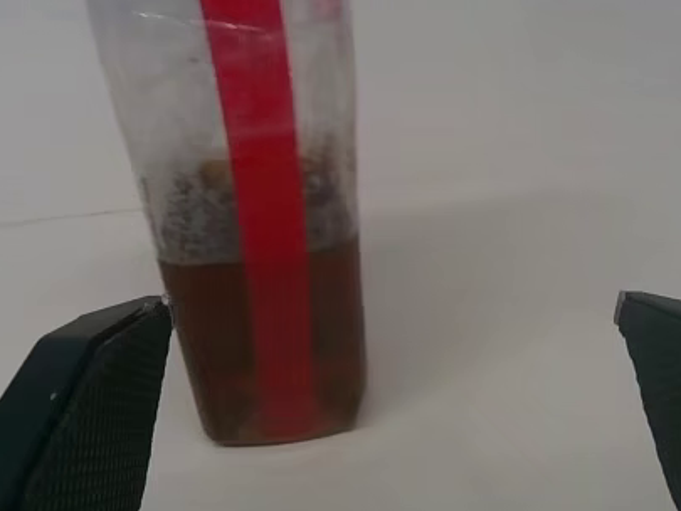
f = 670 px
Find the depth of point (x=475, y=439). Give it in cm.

15.9 cm

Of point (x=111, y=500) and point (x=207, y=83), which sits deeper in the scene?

Point (x=207, y=83)

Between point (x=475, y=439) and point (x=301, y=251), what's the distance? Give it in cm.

6.5 cm

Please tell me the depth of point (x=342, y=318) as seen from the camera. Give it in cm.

14.6 cm

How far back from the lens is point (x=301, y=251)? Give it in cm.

13.4 cm

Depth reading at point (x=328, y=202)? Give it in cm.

13.0 cm

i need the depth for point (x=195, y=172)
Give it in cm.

12.3 cm

